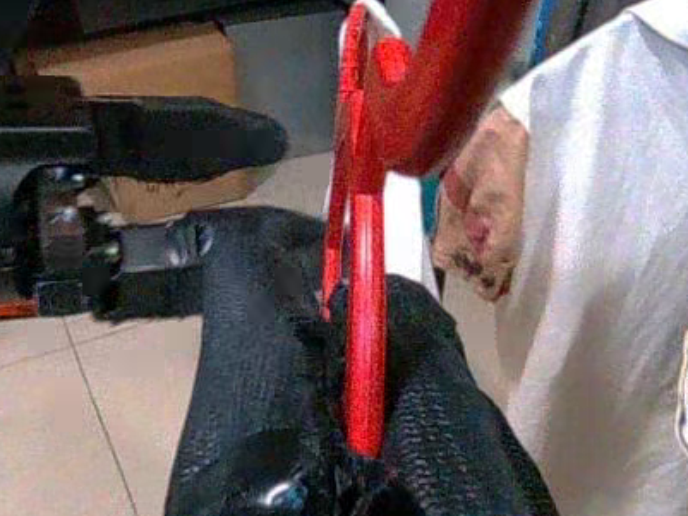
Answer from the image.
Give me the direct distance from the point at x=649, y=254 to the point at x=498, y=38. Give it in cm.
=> ~53.9cm
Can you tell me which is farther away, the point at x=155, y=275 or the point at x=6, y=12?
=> the point at x=155, y=275
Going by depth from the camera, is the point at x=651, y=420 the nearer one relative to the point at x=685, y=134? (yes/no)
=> no
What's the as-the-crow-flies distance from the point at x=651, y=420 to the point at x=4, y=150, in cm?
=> ~58.4cm
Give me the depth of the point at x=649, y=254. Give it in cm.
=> ~54.1cm
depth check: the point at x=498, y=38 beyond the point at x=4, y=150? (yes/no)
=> no
